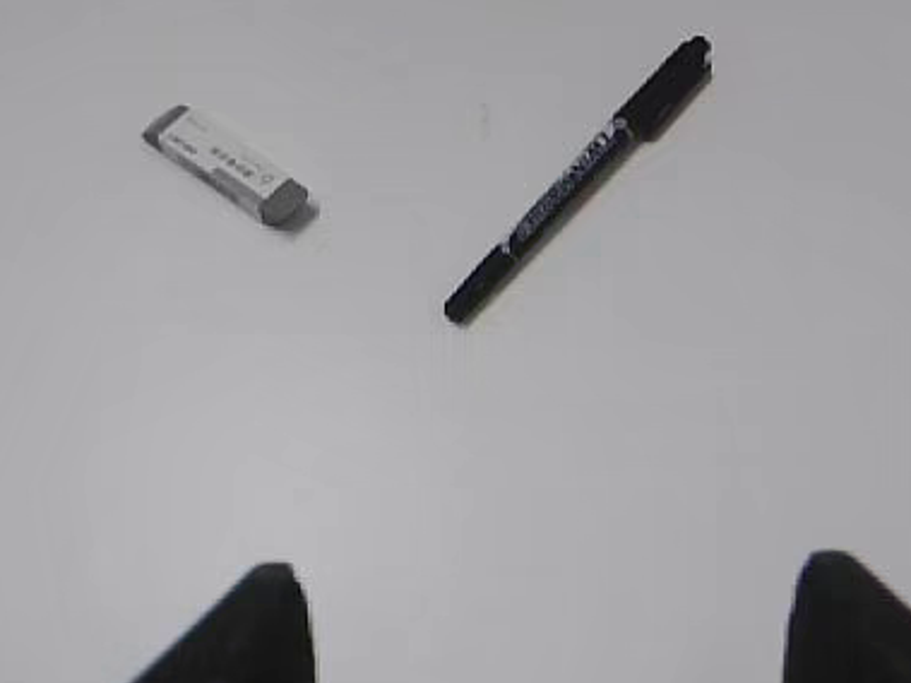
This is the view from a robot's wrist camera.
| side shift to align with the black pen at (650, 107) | 1.5 inches right |
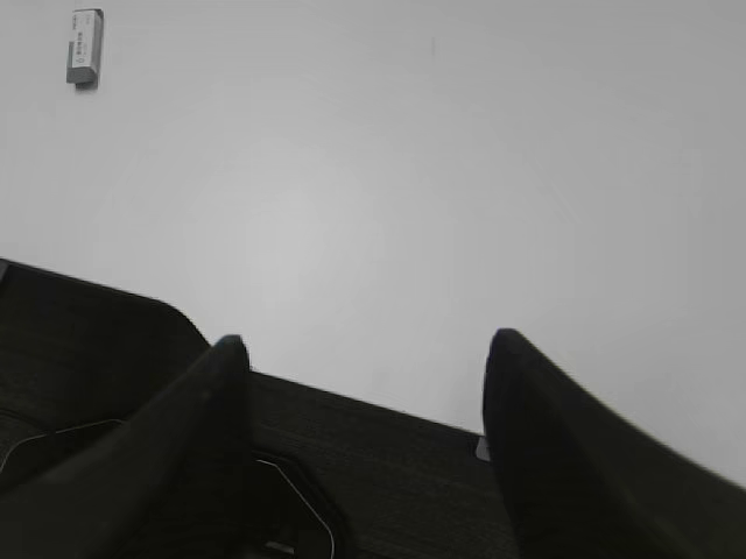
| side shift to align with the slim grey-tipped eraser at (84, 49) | 7.0 inches left |
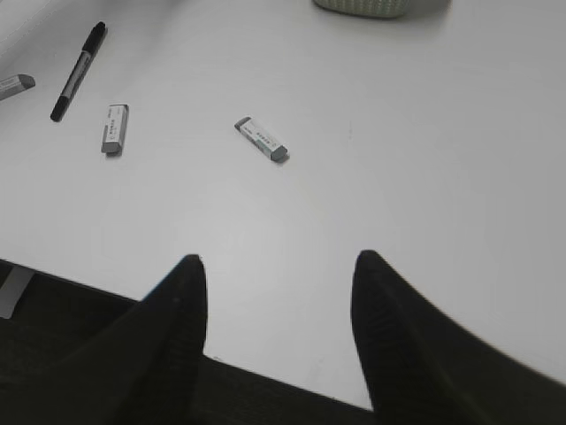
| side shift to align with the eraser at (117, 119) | 6.0 inches left |
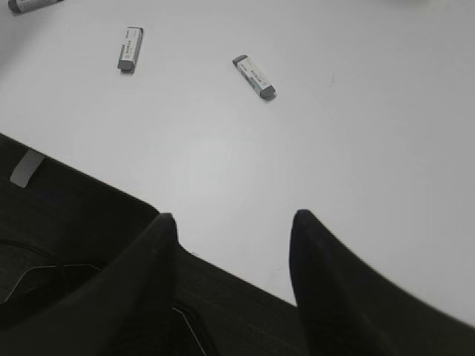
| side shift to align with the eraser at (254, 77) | 1.0 inches right |
